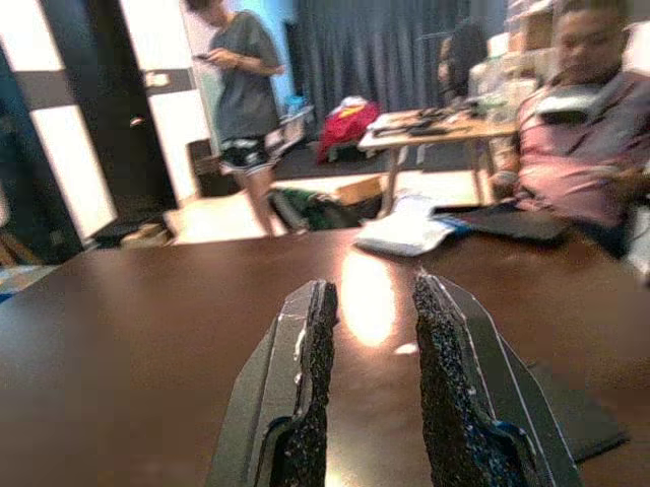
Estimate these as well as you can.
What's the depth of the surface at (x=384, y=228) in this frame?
~73.7 cm

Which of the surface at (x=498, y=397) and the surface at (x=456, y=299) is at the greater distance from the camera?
the surface at (x=456, y=299)

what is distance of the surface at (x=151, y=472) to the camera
~34.8 cm

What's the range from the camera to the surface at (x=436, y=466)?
~8.4 cm

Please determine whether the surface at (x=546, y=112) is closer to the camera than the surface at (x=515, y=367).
no

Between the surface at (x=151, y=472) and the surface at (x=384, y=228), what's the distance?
~51.3 cm

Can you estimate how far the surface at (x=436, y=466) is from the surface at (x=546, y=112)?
~119.6 cm

